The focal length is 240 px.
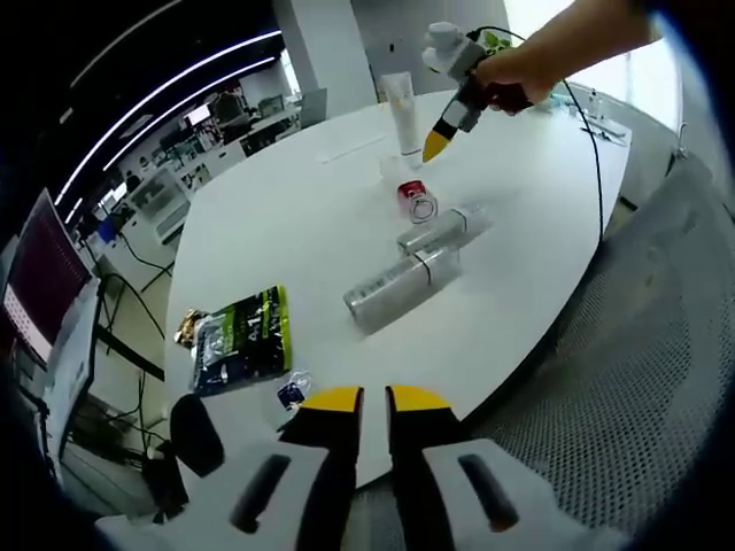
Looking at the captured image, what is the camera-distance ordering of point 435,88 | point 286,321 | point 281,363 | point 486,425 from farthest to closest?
point 435,88 > point 286,321 > point 281,363 > point 486,425

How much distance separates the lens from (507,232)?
268 mm

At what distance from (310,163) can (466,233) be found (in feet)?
1.551

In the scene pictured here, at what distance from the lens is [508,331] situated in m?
0.192

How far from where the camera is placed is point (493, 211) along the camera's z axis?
299mm

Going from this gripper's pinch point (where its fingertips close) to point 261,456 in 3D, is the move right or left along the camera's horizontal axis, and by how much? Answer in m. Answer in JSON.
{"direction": "left", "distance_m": 0.030}

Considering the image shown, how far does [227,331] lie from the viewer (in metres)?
0.258

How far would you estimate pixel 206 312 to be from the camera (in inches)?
11.62

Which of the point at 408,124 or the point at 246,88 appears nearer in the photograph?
the point at 408,124

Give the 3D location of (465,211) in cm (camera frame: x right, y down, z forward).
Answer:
(11.1, -7.6, 26.5)

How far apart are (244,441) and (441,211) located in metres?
0.365

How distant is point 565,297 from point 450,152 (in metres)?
0.390

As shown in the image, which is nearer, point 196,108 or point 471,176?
point 471,176

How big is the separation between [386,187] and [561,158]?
1.385 ft

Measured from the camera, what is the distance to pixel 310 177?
0.505 meters

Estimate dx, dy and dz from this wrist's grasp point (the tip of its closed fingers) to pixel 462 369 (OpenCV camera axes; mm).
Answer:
(78, 27, 57)

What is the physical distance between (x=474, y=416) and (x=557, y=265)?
0.190 meters

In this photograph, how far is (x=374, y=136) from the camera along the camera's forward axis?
0.621 m

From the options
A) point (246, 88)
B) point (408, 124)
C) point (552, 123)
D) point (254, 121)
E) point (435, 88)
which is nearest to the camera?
point (408, 124)

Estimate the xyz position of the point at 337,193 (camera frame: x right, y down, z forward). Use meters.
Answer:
(-0.063, -0.150, 0.418)

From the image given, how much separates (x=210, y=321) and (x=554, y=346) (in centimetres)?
40.5

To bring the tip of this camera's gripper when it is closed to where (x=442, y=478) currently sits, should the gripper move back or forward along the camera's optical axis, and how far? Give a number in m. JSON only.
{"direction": "back", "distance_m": 0.078}

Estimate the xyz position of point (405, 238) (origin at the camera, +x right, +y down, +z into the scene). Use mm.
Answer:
(37, -41, 258)

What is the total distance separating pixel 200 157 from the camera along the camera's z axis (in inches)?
78.34

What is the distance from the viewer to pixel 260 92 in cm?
362.3

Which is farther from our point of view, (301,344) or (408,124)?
(408,124)

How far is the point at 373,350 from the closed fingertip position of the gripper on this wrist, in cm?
8.9
